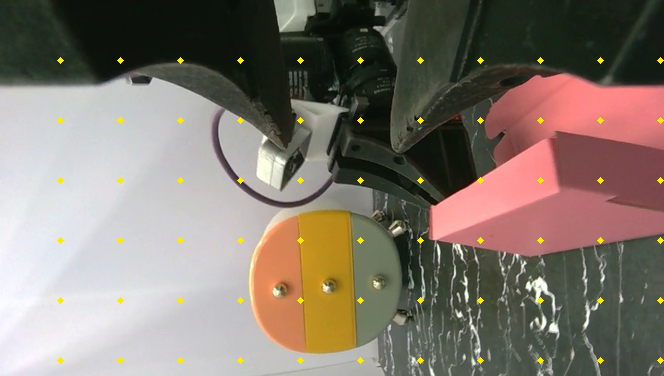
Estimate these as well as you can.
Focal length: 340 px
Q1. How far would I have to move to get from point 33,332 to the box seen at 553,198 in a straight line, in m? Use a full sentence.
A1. Taking depth into account, point 33,332 and the box seen at 553,198 are 0.983 m apart.

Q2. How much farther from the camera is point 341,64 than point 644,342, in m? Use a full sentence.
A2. From the viewpoint, point 341,64 is farther than point 644,342 by approximately 0.126 m.

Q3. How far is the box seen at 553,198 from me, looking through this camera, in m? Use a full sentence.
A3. The box seen at 553,198 is at a depth of 0.135 m.

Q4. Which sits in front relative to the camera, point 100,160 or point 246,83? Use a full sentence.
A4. Of point 100,160 and point 246,83, the camera is closer to point 246,83.

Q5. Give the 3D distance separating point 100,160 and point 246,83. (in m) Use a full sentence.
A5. As the crow flies, point 100,160 to point 246,83 is 0.799 m.

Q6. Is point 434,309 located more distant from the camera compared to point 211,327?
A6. no

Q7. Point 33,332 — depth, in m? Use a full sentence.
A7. The distance from the camera to point 33,332 comes out to 0.712 m.

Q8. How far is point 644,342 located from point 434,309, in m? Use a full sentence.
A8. The actual distance between point 644,342 and point 434,309 is close to 0.293 m.

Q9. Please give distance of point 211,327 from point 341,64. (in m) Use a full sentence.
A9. The actual distance between point 211,327 and point 341,64 is close to 0.707 m.

